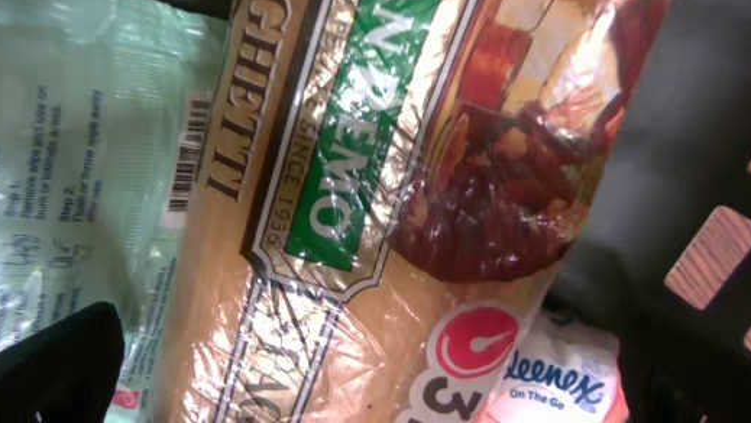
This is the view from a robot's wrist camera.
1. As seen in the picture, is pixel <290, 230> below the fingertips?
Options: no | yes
no
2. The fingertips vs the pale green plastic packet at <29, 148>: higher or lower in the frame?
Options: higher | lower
lower
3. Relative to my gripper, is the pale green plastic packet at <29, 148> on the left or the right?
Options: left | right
left
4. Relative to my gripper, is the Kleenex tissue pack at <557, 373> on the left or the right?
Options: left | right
right
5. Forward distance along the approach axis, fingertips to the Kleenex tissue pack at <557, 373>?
1.1 centimetres
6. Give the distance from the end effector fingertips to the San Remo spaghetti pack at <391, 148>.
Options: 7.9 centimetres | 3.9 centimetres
3.9 centimetres
